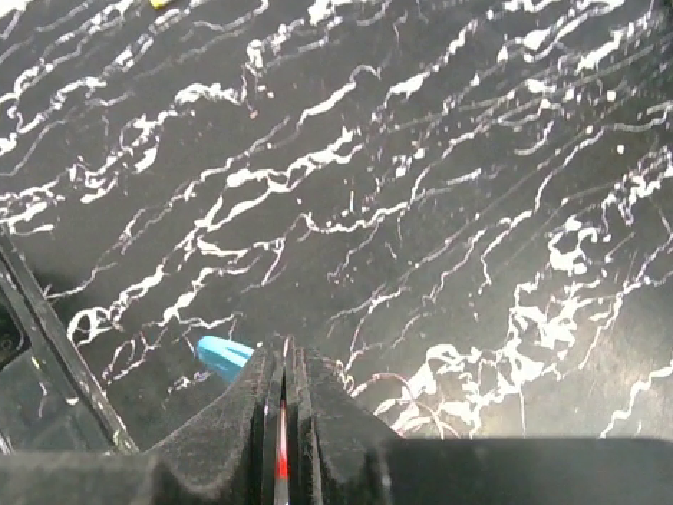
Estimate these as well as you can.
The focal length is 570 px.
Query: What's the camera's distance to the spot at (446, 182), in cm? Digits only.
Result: 44.1
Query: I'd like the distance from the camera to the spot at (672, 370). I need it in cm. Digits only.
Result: 36.6
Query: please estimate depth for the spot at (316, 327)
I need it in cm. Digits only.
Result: 40.4
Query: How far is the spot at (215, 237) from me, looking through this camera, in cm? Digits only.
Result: 44.4
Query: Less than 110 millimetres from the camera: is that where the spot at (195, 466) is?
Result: yes
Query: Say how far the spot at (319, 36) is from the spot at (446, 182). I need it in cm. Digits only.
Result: 19.0
